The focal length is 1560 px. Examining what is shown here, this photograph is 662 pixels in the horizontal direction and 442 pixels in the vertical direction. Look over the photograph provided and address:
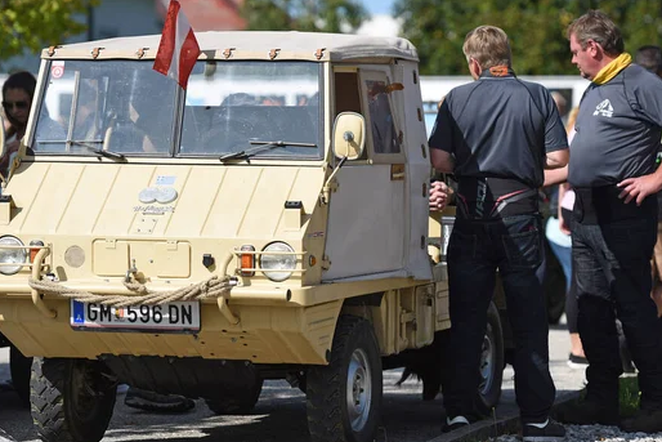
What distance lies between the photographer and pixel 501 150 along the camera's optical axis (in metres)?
8.85

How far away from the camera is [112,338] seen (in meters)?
7.84

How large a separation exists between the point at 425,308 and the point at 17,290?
254 cm

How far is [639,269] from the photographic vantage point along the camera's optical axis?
30.3ft

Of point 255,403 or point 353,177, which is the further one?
point 255,403

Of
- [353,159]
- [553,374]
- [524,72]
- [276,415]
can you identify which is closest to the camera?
[353,159]

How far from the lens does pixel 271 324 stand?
754 cm

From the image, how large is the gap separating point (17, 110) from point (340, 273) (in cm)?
406

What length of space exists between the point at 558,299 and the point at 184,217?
9.20m

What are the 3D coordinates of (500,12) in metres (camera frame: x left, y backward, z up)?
(-4.56, -42.08, 5.62)

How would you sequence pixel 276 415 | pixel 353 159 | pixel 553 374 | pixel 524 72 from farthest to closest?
pixel 524 72
pixel 553 374
pixel 276 415
pixel 353 159

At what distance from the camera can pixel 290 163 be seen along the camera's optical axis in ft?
26.2

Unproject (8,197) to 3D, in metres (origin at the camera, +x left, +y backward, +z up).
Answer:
(1.65, -8.02, 0.12)

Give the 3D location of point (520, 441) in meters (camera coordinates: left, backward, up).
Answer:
(-1.10, -9.04, -1.27)

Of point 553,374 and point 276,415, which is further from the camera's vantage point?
point 553,374

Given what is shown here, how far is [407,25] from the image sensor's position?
44966mm

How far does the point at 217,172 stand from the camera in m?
8.02

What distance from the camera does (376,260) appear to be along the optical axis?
838cm

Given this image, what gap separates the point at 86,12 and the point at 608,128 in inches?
519

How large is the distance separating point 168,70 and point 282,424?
262 centimetres

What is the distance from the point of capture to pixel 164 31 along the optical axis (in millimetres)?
8195

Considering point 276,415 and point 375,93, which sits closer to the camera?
point 375,93

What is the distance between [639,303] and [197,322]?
2.96 m
